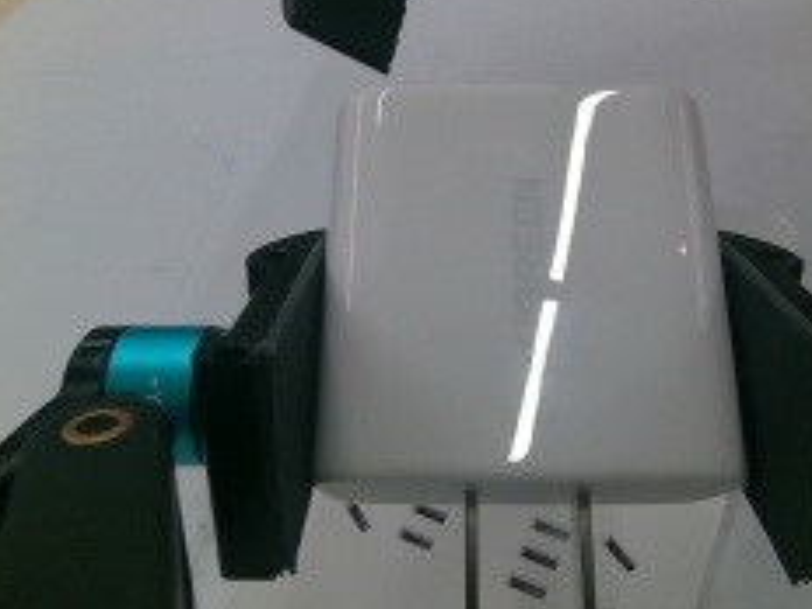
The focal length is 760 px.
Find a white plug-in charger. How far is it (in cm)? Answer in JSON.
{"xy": [533, 379], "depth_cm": 7.7}
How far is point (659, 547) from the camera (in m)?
0.151
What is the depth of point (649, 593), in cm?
14.5
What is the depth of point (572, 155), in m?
0.086
